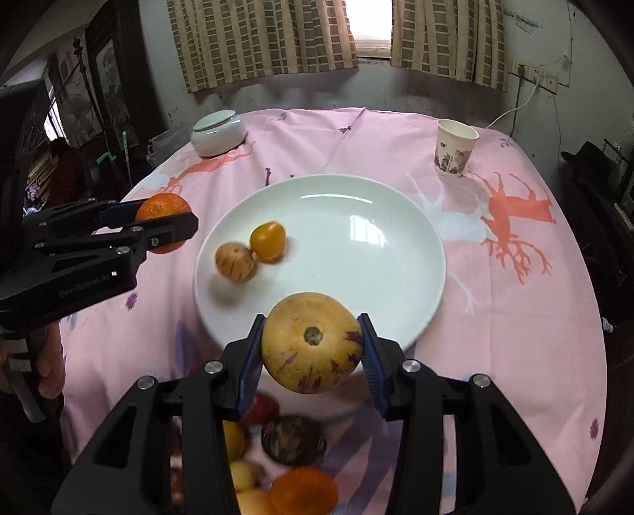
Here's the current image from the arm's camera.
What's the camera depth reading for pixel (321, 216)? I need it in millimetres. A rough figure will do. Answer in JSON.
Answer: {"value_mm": 298}
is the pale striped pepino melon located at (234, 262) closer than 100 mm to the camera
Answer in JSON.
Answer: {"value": false}
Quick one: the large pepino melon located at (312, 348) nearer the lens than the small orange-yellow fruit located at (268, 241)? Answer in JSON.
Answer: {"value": true}
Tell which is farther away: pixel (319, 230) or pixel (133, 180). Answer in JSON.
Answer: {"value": "pixel (133, 180)"}
